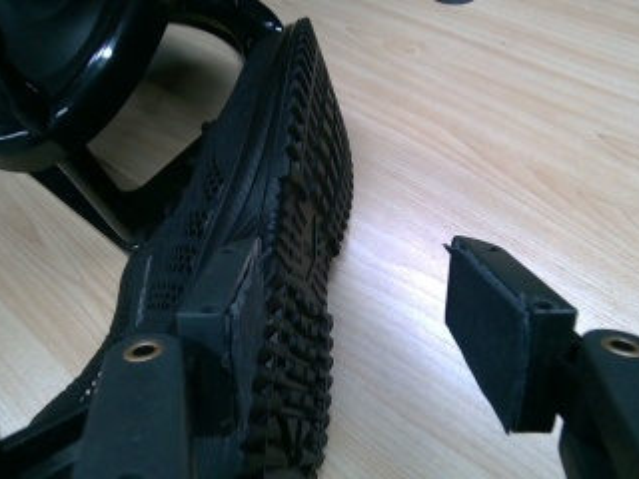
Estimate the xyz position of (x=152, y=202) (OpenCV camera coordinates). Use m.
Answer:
(-0.106, -0.023, 0.275)

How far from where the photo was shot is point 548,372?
7.1cm

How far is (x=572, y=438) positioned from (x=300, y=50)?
0.19 meters

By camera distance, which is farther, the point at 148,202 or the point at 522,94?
the point at 522,94

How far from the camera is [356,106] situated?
323 millimetres

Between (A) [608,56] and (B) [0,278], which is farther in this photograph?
(A) [608,56]

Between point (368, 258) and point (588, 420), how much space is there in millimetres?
196

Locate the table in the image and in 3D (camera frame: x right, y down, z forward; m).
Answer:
[540,110], at (0.157, -0.091, 0.306)

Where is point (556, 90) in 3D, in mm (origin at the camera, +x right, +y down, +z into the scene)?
(173, -109, 314)

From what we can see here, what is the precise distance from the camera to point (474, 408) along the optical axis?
21.1 cm

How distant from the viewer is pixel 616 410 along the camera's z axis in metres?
0.05

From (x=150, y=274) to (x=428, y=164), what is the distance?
7.39 inches

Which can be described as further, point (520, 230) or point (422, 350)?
point (520, 230)

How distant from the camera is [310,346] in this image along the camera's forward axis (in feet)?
0.63

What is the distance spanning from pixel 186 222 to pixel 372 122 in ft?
0.57

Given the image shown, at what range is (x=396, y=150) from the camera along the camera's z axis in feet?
0.98

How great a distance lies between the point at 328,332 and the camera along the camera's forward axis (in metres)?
0.22

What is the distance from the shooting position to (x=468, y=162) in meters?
0.29
